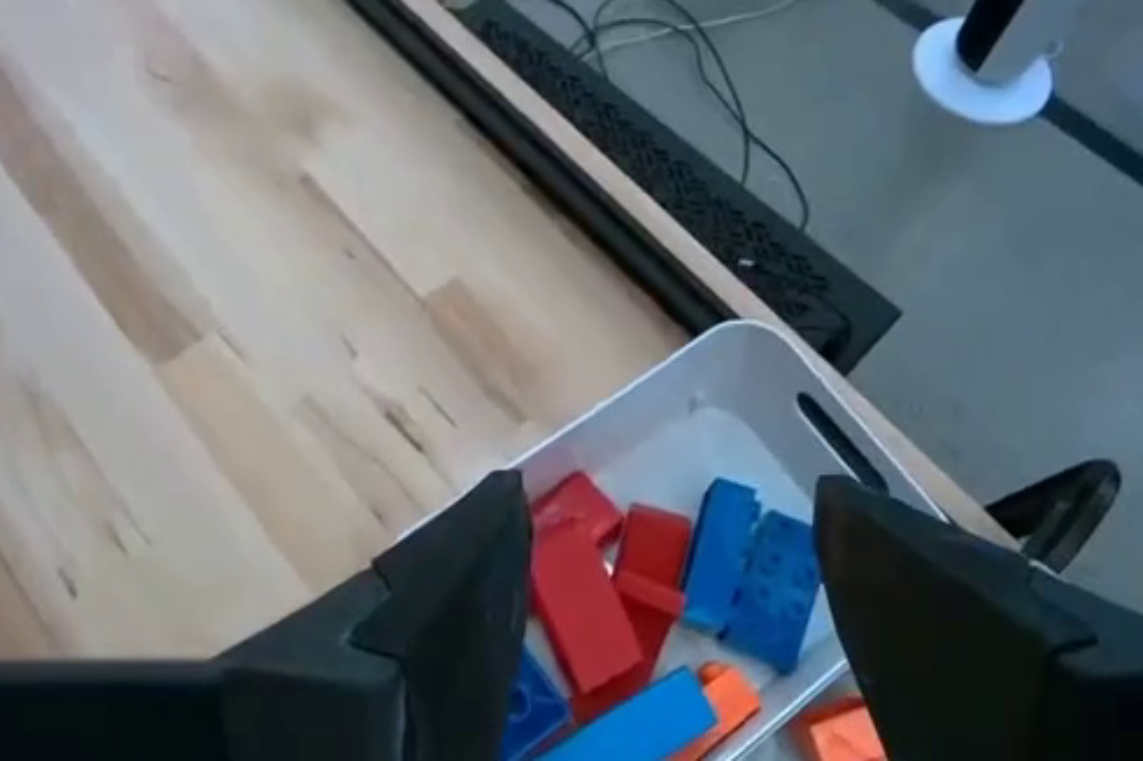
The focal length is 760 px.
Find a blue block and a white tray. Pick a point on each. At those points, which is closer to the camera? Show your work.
Blue block: pixel (727, 510), depth ≈ 33.4 cm
White tray: pixel (701, 424), depth ≈ 38.4 cm
Depths: 33.4 < 38.4
Closer to the camera: blue block
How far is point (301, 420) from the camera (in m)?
0.381
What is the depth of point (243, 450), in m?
0.374
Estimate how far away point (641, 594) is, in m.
0.309
